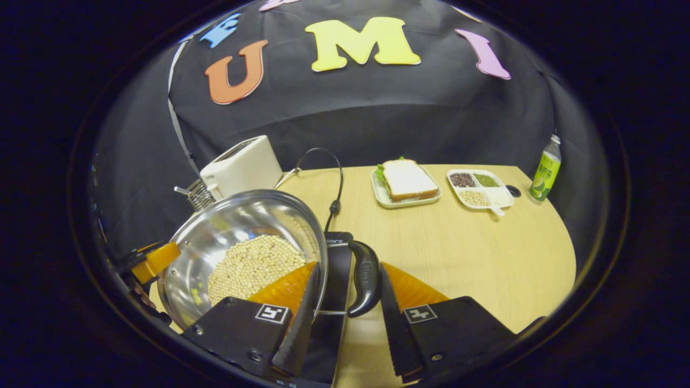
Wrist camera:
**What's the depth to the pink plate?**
I don't see a pink plate.

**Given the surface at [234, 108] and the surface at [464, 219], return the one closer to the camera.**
The surface at [464, 219].

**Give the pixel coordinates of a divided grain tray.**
[477, 189]

